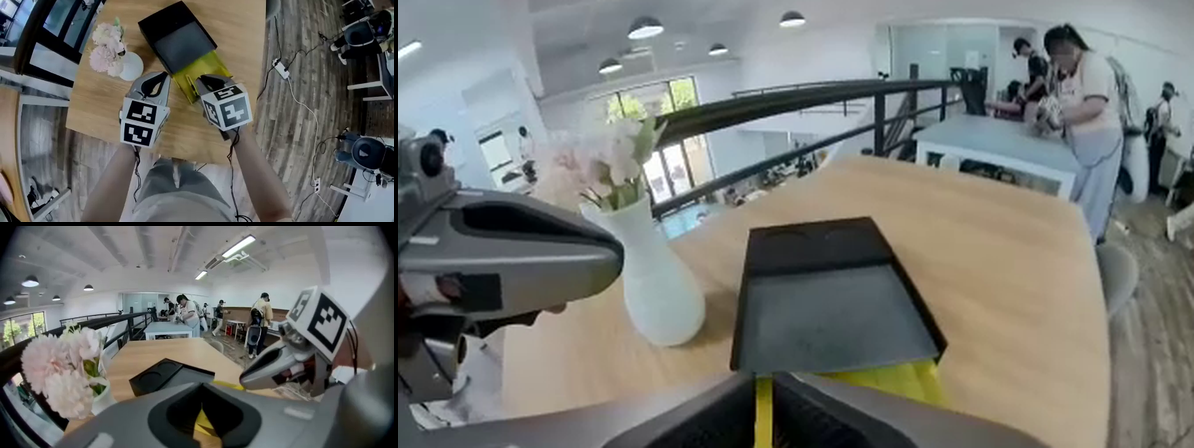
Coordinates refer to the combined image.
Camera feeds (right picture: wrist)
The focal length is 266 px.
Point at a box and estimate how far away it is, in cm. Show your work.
Position in the image: (828, 300)
Endpoints: (737, 304), (917, 290)
Span in the image = √((917 − 737)² + (304 − 290)²) = 181 px
Physical span ≈ 20.7 cm
Depth = focal length × physical span ÷ span in the image = 266 × 20.7 ÷ 181 = 30.4 cm
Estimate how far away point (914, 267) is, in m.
0.415
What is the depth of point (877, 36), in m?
4.900
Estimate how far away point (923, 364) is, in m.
0.232
